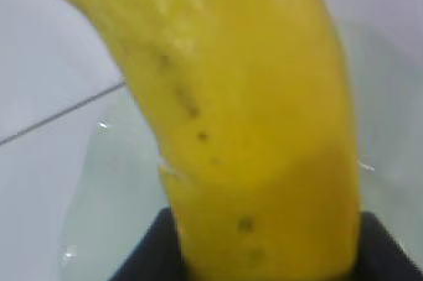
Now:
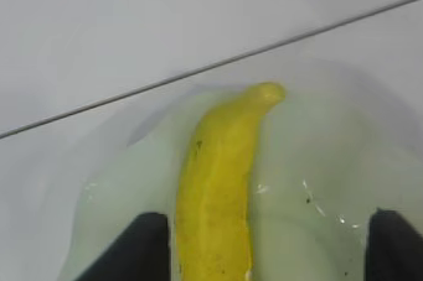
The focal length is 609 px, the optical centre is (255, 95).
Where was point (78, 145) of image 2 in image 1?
[86, 133]
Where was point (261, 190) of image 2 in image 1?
hidden
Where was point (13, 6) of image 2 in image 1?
[13, 4]
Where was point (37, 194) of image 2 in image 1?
[50, 186]
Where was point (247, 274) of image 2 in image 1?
hidden
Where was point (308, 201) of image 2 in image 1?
hidden
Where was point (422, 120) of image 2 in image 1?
out of view
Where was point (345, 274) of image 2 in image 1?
hidden
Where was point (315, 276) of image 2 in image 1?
hidden
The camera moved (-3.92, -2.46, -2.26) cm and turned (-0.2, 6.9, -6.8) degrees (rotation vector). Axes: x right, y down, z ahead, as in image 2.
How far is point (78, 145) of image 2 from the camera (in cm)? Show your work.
Match in image 1: (86, 133)
Lens distortion: small
Corrected for the turn = (86, 133) rotated by (0.2, -6.9, 6.8) degrees = (1, 107)
Disparity in x = 1 - 78 = -77 px
Pixels from centre = 1 - 255 = -254 px
Depth = (focal length · move right - pixels from centre · move ahead) / disparity = (609 · (-3.92) - (-254) · (-2.26)) / (-77) = (-2387.28 - 574.04) / (-77) = -2961.32 / (-77) = 38.5 cm
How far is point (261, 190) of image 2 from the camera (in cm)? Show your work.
Match in image 1: hidden, so can't triangulate
Depth ≈ 36.8 cm
